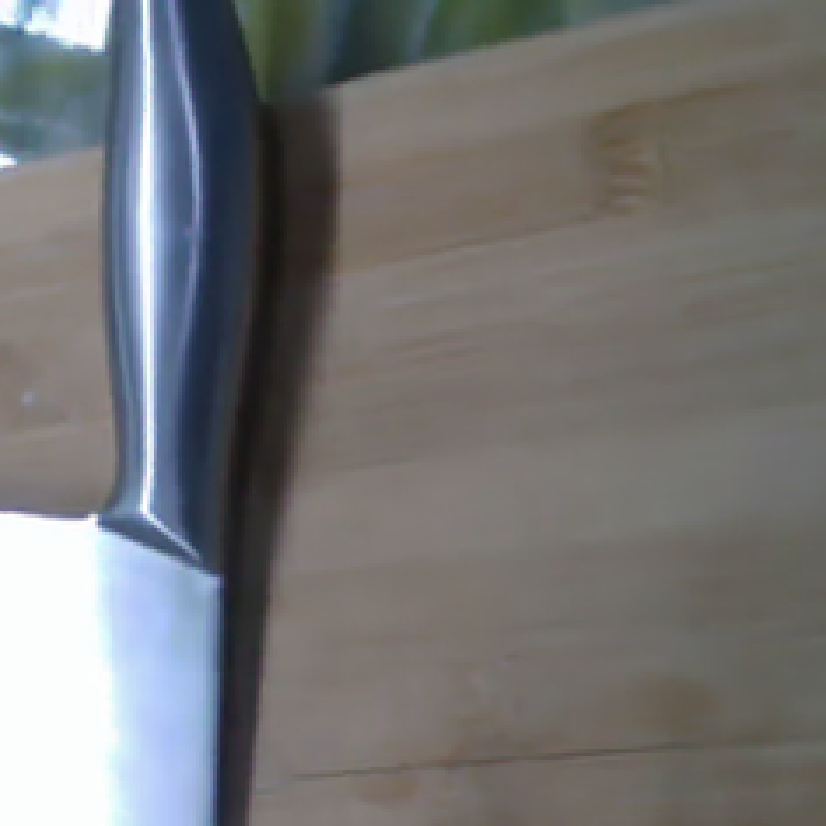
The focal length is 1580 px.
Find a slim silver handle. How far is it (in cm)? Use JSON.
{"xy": [180, 92], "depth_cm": 30.9}
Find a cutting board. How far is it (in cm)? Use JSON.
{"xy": [771, 785], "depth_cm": 29.0}
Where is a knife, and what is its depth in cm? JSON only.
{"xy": [50, 670], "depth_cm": 33.6}
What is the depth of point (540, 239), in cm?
30.5
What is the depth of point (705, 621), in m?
0.294
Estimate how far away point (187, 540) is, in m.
0.318
